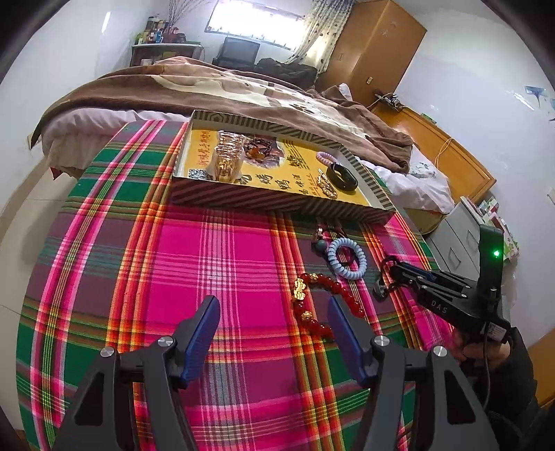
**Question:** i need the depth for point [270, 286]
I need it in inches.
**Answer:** Around 7.3 in

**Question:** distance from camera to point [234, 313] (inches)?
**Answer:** Around 6.2 in

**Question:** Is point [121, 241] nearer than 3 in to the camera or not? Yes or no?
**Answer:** No

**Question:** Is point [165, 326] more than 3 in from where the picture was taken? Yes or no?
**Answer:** Yes

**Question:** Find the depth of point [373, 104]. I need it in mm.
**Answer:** Around 1686 mm

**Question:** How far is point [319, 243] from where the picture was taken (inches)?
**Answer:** Around 9.1 in

